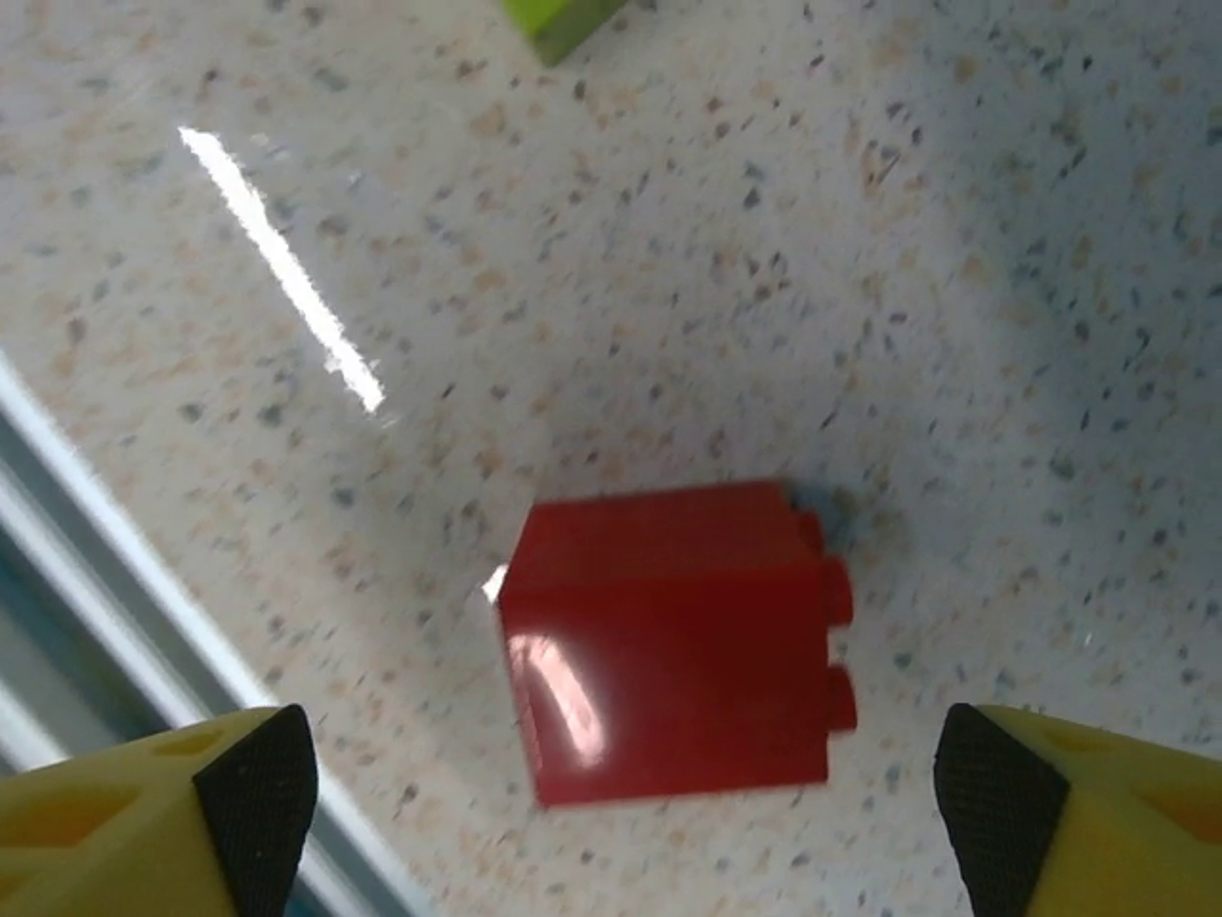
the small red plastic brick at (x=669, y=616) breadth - 0.038 m
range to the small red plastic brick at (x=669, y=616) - 0.089 m
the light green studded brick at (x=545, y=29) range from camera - 0.083 m
